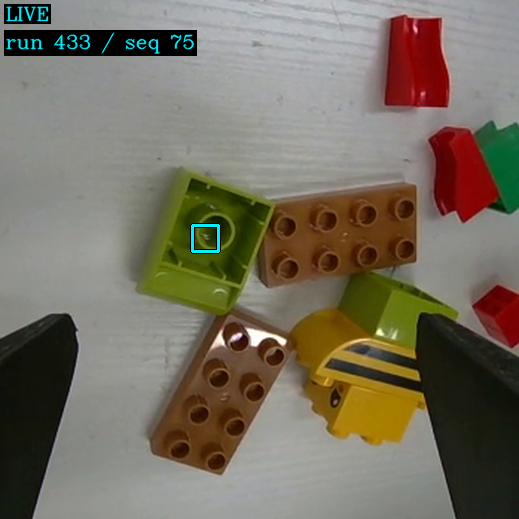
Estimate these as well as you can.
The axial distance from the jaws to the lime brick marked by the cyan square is 5 centimeters.
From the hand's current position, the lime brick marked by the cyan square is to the left.
